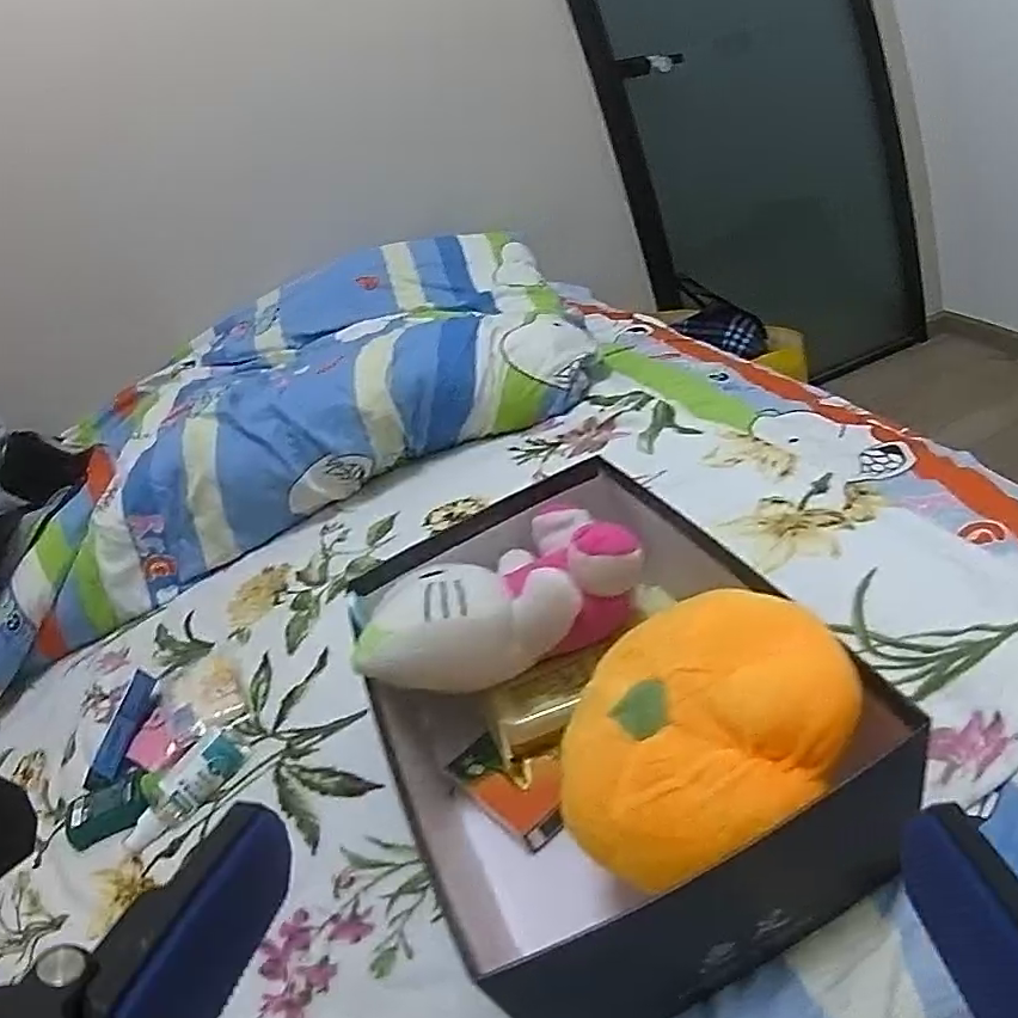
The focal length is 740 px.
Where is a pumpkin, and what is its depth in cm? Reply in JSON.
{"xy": [712, 723], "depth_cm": 29.0}
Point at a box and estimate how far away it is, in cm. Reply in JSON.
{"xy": [593, 960], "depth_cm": 25.2}
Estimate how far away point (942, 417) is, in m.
1.655
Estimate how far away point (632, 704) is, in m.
0.314
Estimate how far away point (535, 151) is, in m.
1.350
